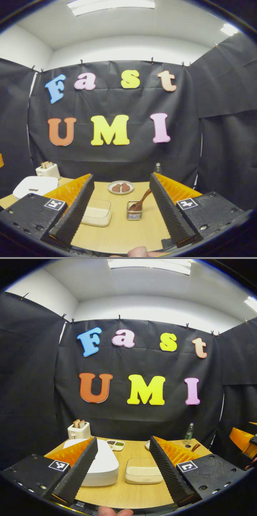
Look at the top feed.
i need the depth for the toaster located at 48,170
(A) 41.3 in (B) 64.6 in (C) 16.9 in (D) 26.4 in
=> (D)
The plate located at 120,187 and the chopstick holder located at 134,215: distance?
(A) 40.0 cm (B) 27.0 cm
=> (A)
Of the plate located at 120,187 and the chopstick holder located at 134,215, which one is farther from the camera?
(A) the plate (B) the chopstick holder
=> (A)
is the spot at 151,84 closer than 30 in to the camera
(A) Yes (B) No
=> (B)
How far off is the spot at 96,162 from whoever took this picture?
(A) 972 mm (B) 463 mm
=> (A)
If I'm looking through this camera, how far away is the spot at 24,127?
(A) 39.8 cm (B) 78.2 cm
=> (B)
